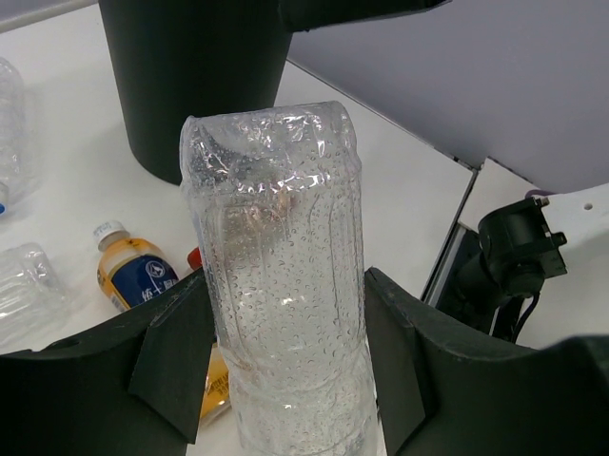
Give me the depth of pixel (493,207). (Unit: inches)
The camera is 23.4 in from pixel (493,207).
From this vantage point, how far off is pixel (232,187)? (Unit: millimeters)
Approximately 100 mm.
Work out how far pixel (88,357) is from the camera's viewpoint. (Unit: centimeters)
Approximately 6.2 cm.
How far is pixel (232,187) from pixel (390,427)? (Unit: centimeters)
Around 8.1 cm, point to point.
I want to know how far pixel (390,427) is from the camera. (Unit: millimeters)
105 mm, roughly.
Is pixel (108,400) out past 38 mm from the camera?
Yes.
